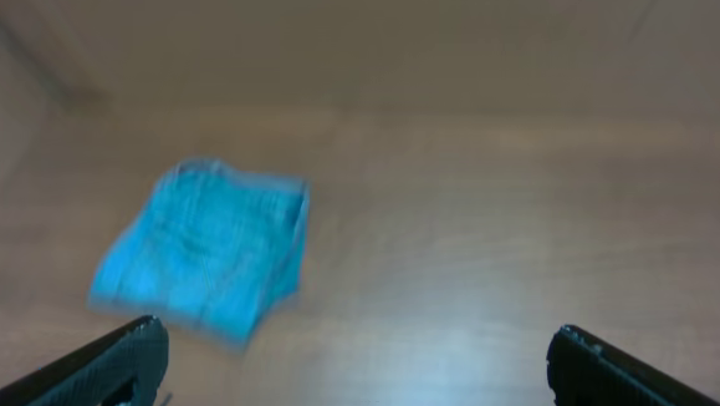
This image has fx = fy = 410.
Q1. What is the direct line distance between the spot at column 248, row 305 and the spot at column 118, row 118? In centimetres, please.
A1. About 45.5 centimeters

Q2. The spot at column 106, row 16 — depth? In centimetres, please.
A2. About 56.6 centimeters

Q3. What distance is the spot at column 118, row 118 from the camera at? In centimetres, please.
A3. About 69.0 centimeters

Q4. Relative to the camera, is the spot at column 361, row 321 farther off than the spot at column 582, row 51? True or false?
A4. False

